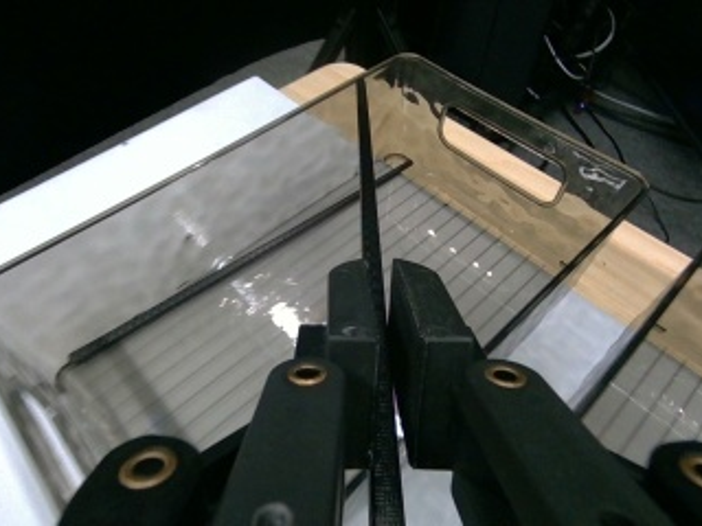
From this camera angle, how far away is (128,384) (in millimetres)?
233

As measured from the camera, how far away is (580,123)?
142.2 centimetres

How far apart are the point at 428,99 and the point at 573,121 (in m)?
1.302

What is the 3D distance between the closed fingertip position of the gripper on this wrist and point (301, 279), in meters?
0.163

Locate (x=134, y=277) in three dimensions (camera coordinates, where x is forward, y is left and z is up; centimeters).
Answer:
(23.7, 11.0, -0.7)

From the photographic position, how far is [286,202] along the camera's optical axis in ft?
0.950

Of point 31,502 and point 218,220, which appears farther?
point 218,220

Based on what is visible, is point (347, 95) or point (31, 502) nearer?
point (31, 502)

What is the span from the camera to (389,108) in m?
0.307

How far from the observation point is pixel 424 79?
0.286 metres

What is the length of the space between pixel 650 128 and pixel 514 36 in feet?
1.922

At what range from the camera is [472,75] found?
1.223m

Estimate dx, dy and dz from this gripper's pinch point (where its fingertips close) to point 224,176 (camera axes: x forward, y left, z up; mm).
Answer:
(130, 69, 53)

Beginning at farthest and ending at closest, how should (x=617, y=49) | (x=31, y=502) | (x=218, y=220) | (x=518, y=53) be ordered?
(x=617, y=49)
(x=518, y=53)
(x=218, y=220)
(x=31, y=502)

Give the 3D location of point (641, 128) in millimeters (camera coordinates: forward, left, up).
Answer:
(1416, -844, 393)

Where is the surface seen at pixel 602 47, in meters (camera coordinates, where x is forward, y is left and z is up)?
(1.249, -0.645, 0.557)

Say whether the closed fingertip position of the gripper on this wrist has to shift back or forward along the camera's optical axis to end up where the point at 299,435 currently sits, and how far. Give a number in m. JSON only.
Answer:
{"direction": "back", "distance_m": 0.055}

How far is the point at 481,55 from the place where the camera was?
3.849ft

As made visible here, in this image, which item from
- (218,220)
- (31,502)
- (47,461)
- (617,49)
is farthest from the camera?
(617,49)

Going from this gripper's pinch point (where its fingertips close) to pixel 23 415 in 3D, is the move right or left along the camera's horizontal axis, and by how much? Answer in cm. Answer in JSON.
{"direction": "left", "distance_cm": 11.5}

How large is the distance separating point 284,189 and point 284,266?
0.046 m

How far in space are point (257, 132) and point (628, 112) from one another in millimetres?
1482

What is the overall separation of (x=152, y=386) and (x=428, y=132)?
22.1 centimetres

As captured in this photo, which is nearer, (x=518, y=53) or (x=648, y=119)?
(x=518, y=53)

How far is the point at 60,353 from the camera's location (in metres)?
0.230

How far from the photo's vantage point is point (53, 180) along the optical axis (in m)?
0.318

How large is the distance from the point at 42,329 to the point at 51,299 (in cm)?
1.8
